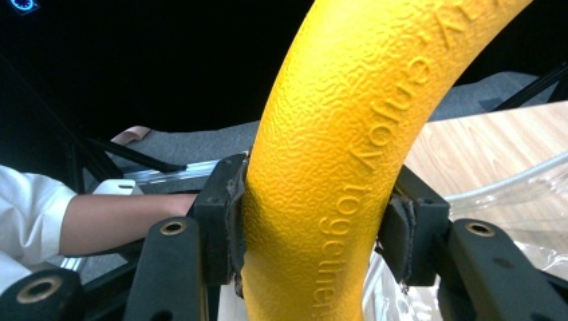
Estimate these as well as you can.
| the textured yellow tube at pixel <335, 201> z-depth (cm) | 7.3 |
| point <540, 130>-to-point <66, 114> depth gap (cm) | 70.6 |
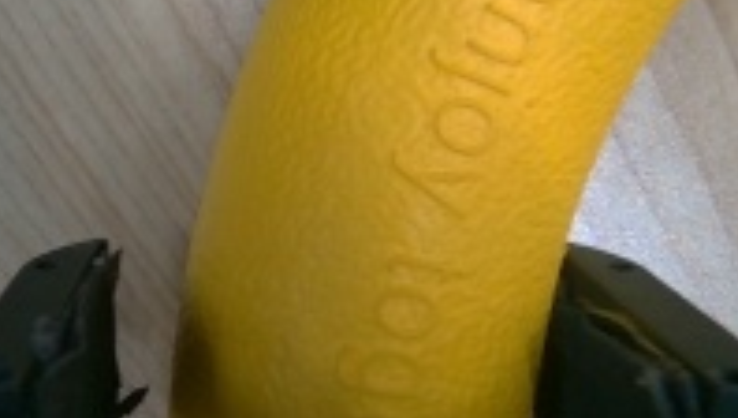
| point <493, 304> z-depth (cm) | 8.1 |
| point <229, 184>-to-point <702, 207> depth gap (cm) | 3.8 |
